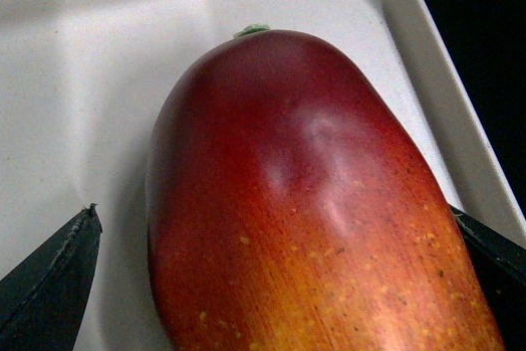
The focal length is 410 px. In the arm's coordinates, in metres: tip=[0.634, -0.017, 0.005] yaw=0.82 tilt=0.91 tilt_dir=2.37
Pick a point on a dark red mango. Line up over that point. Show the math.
Dark red mango: at (314, 204)
Where the gripper would land: (259, 212)
Error right in the picture ≈ 0.006 m
Error up in the picture ≈ -0.004 m
Picture right, in the arm's axes = (cos(yaw), sin(yaw)) = (cos(0.82), sin(0.82)) = (0.682, 0.731)
Picture up, in the arm's axes = (-sin(yaw), cos(yaw)) = (-0.731, 0.682)
Move = error right × picture right + error up × picture up = 0.006 × (0.682, 0.731) + (-0.004) × (-0.731, 0.682) = (0.007, 0.002) m
New position = tip + move = (0.634, -0.017) + (0.007, 0.002) = (0.641, -0.015) m
Distance to move = √(0.007² + 0.002²) = 0.007 m
Already lined up (within 0.02 m)? 0.007 < 0.02, so yes
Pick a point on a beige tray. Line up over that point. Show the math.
Beige tray: at (24, 103)
Where the gripper would land: (259, 212)
Error right in the picture ≈ -0.070 m
Error up in the picture ≈ 0.037 m
Picture right, in the arm's axes = (cos(yaw), sin(yaw)) = (cos(0.82), sin(0.82)) = (0.682, 0.731)
Picture up, in the arm's axes = (-sin(yaw), cos(yaw)) = (-0.731, 0.682)
Move = error right × picture right + error up × picture up = -0.070 × (0.682, 0.731) + 0.037 × (-0.731, 0.682) = (-0.075, -0.026) m
New position = tip + move = (0.634, -0.017) + (-0.075, -0.026) = (0.559, -0.043) m
Distance to move = √((-0.075)² + (-0.026)²) = 0.079 m
Already lined up (within 0.02 m)? 0.079 ≥ 0.02, so no
